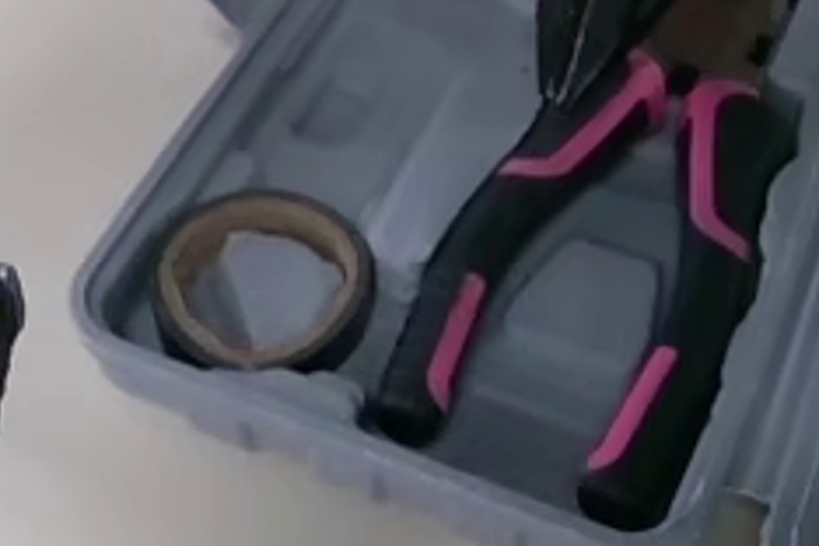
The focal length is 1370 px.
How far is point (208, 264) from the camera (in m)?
0.26
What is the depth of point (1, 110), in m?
0.30
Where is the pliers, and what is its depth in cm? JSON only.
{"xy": [701, 64], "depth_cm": 28.7}
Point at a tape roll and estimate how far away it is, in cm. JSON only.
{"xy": [274, 215], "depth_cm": 26.9}
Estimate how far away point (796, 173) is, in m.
0.27
